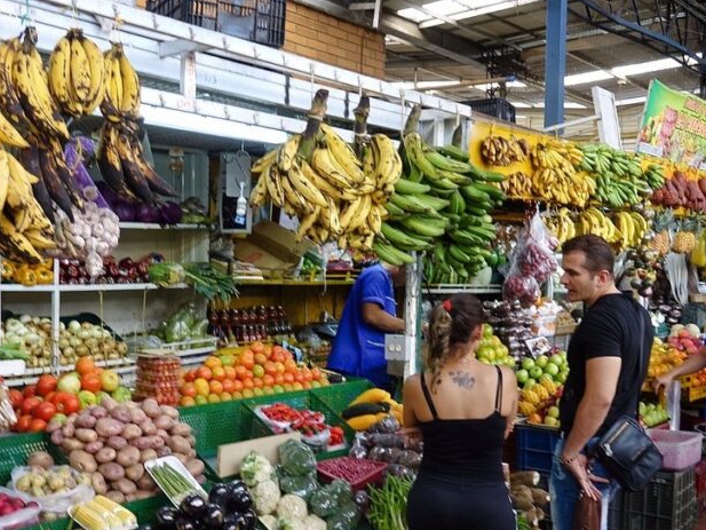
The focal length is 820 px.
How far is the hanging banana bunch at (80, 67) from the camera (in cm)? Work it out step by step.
Edge pixels: (72, 29), (81, 117)
True span ≈ 28.7 cm
Span in pixels = √((81 - 72)² + (117 - 29)²) = 88 px
Distance = focal length × true span / span in pixels = 820 × 28.7 / 88 = 267.4 cm
